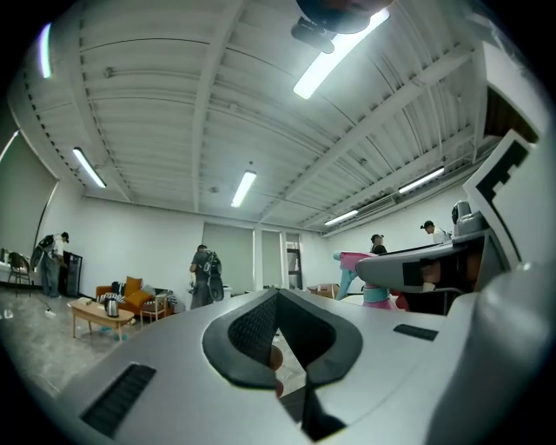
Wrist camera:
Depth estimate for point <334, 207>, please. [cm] 370.2 cm
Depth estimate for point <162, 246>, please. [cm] 265.2 cm
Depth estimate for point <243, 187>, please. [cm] 217.7 cm
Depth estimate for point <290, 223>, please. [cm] 466.8 cm
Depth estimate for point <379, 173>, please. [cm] 233.4 cm
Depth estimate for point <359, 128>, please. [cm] 140.2 cm
